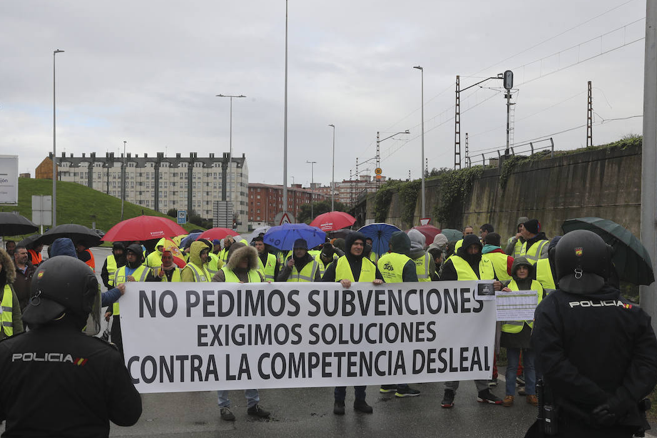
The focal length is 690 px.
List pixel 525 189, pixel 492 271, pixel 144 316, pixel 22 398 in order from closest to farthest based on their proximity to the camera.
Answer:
pixel 22 398, pixel 144 316, pixel 492 271, pixel 525 189

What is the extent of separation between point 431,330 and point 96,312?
3583 mm

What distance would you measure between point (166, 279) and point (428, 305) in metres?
3.18

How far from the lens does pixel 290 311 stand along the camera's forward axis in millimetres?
7181

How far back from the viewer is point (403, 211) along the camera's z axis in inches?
1918

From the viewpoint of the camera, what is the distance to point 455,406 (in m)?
7.75

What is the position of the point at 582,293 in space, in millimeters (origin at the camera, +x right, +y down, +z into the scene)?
(1310, 389, 3630)

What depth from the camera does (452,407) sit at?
25.2 ft

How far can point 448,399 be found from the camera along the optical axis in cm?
771

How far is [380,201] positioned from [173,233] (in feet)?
145

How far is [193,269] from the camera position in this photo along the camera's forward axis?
8038mm

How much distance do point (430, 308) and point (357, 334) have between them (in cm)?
87

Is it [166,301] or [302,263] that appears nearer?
[166,301]

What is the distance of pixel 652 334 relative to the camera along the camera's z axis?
362cm

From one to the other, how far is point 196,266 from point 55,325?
5.30 meters

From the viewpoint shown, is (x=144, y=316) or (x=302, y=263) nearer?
(x=144, y=316)

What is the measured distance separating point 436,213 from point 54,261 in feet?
133

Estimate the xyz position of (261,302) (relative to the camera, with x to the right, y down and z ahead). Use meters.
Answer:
(-0.70, 0.87, 7.12)

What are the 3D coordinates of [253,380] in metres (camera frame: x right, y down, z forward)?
(-0.77, 1.66, 6.98)

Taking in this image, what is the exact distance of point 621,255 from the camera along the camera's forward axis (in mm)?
6425

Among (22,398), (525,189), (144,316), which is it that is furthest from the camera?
(525,189)

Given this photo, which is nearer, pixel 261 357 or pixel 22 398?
pixel 22 398

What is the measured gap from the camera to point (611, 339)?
11.6ft
